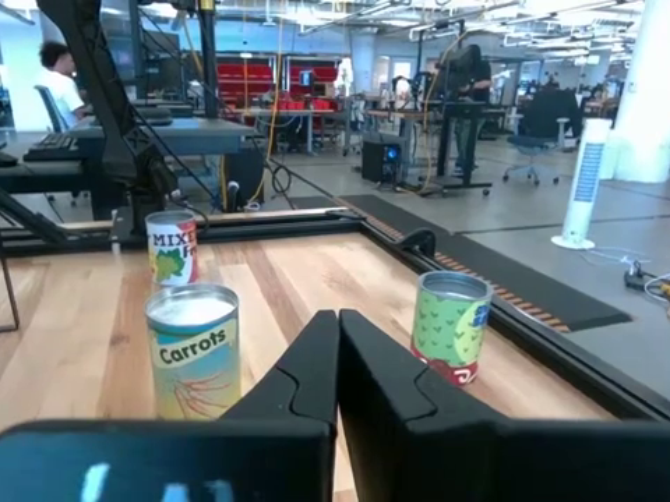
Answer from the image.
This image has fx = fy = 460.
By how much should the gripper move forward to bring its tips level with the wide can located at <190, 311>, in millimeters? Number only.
184
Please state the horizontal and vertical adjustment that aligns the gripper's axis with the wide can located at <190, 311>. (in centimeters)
left 8.1, down 9.1
